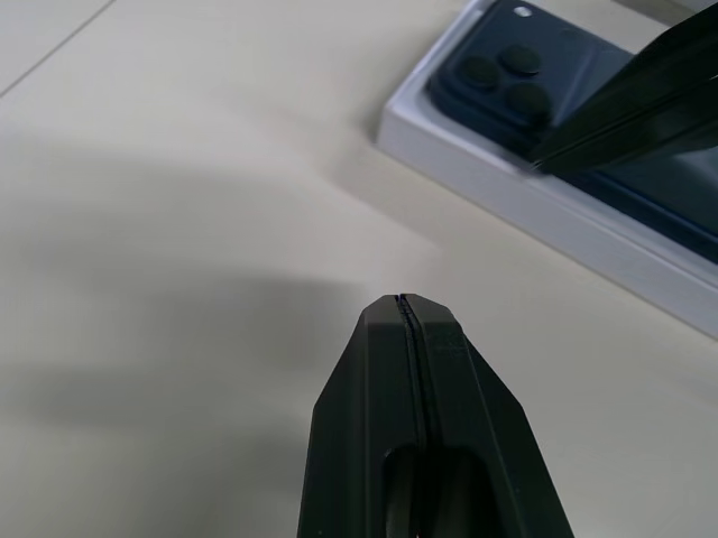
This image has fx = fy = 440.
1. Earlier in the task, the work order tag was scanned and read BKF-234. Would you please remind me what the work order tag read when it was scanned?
BKF-234
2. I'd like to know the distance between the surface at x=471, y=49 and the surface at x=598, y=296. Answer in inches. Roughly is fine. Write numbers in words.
Four inches
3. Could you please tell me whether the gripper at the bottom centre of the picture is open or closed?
Closed
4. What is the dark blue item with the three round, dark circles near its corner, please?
A smartphone
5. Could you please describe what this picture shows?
A black gripper points over a pale surface, with a dark blue phone on a white box at the upper right and another dark, pointed tool reaching over it.
